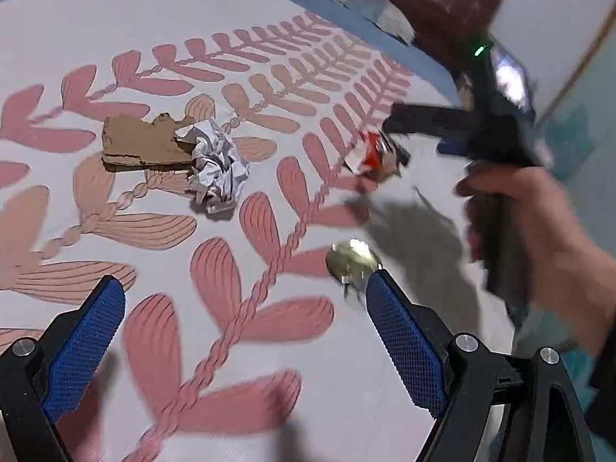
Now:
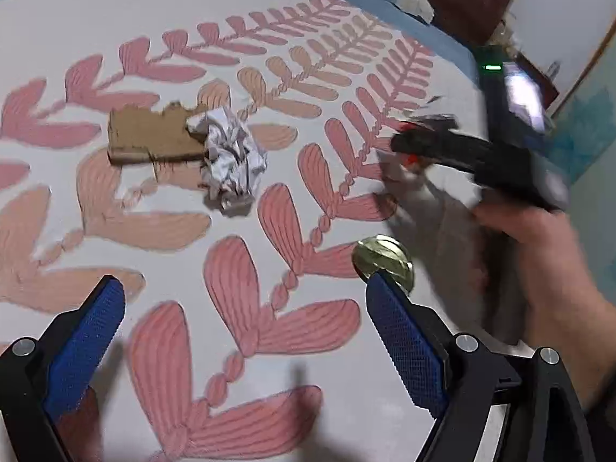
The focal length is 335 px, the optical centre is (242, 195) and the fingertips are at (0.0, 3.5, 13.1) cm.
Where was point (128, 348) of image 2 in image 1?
[124, 334]
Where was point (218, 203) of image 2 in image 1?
[204, 207]
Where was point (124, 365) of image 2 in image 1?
[120, 351]
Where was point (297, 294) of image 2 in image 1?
[275, 291]
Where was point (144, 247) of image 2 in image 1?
[137, 245]
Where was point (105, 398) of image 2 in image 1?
[103, 384]
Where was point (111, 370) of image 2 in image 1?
[108, 359]
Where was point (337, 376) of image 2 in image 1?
[315, 363]
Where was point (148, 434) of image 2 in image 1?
[143, 412]
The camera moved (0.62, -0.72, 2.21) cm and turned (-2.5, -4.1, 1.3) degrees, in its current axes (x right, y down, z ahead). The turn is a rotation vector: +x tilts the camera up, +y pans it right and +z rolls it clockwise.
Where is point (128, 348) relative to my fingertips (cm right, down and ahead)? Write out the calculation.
Same point in image 1: (124, 334)
Lens distortion: too large to triangulate
Estimated depth ≈ 15.1 cm
Right of the camera ≈ -5.8 cm
Down from the camera ≈ 7.8 cm
From the fingertips = (right, down, depth) − fingertips = (-5.8, 7.8, 15.1) − (0.0, 3.5, 13.1) = (-5.8, 4.3, 2.0) cm
Between the fingers? no
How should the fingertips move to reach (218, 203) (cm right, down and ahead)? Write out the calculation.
Same point in image 1: (204, 207)
Lens distortion: small
With the camera's turn undone = (204, 207) rotated by (2.5, 4.1, -1.3) degrees = (228, 193)
Shift in x = 228 − 218 = 10 px
Pixels from centre = 228 − 242 = -14 px
Depth = (focal length × move right − pixels from centre × move ahead) / shift = (335 × 0.62 − (-14) × 2.21) / 10 = (207.7 − (-30.94)) / 10 = 238.64 / 10 = 23.9 cm
Right of the camera = (x − centre x) × depth / focal length = (218 − 242) × 23.9 / 335 = -1.7 cm
Down from the camera = (y − centre y) × depth / focal length = (203 − 195) × 23.9 / 335 = 0.6 cm
From the fingertips = (right, down, depth) − fingertips = (-1.7, 0.6, 23.9) − (0.0, 3.5, 13.1) = (-1.7, -2.9, 10.8) cm
Between the fingers? no
